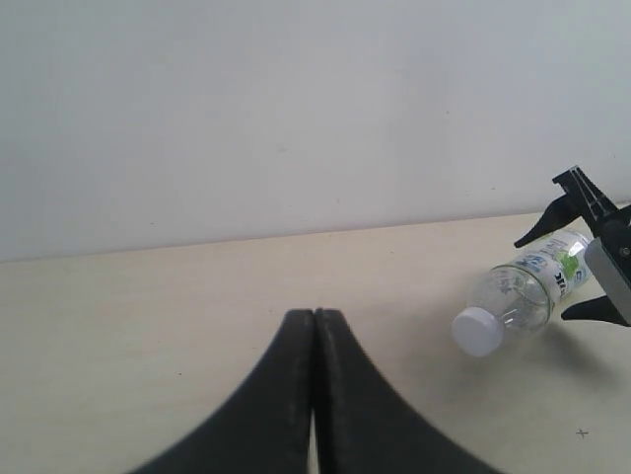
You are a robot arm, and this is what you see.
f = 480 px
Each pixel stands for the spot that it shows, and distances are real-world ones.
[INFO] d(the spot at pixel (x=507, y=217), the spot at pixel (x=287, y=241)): 34.9 cm
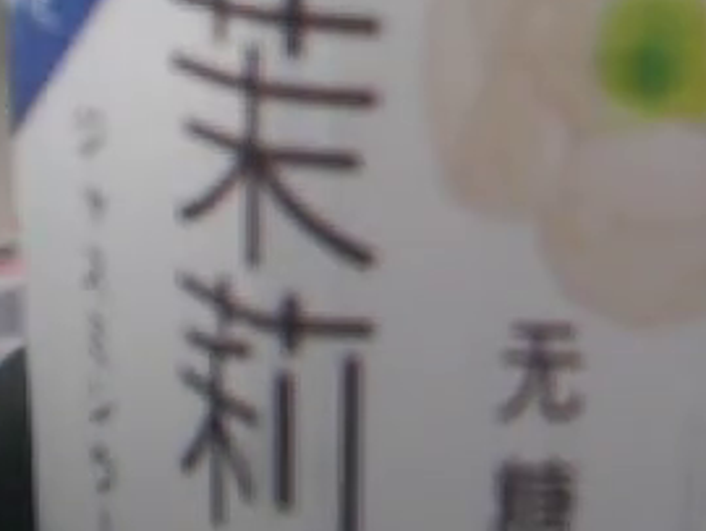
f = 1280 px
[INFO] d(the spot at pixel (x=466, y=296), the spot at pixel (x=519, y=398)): 0.5 cm
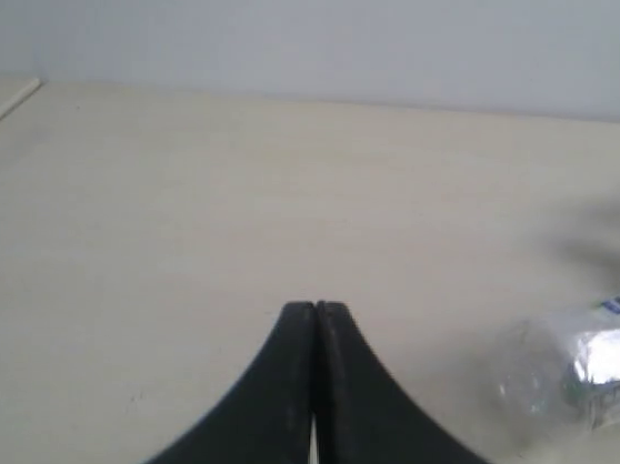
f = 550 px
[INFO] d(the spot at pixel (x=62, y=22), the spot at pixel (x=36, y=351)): 48.9 cm
